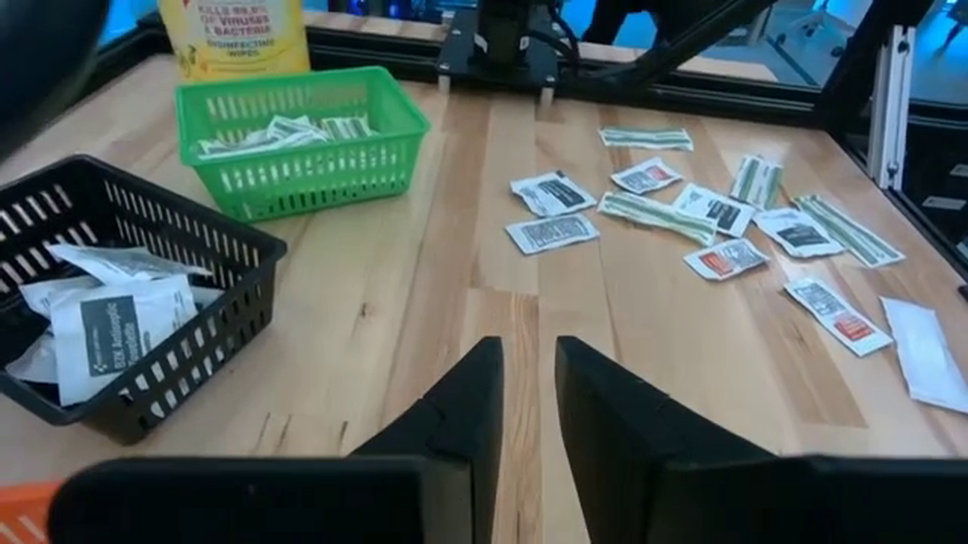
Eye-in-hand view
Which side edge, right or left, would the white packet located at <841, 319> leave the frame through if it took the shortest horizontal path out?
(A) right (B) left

A

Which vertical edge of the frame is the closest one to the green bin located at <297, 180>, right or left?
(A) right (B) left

B

